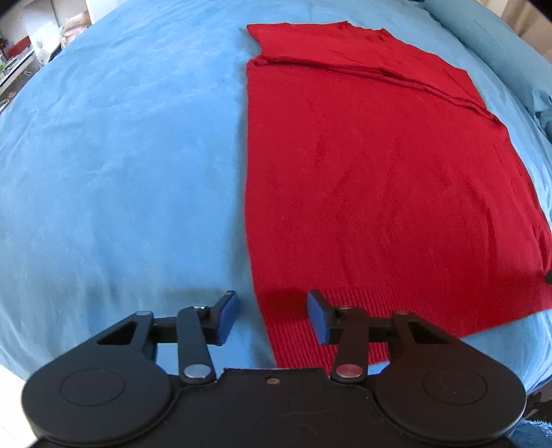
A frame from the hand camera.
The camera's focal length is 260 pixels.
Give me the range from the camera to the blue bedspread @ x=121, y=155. 19.2 centimetres.
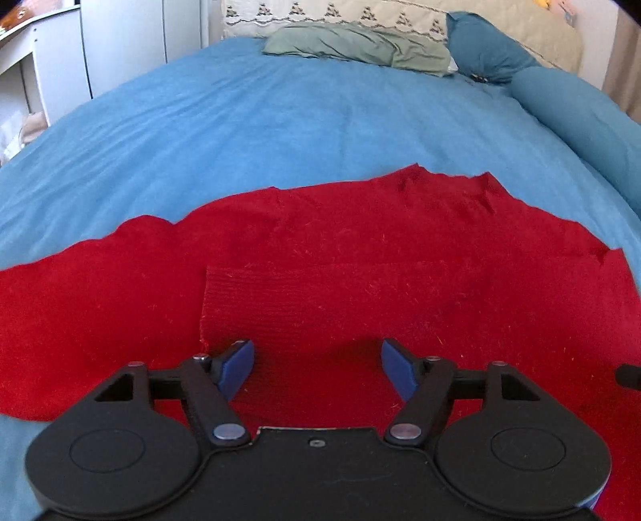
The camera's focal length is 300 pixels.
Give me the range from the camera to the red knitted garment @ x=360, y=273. 16.9 centimetres.
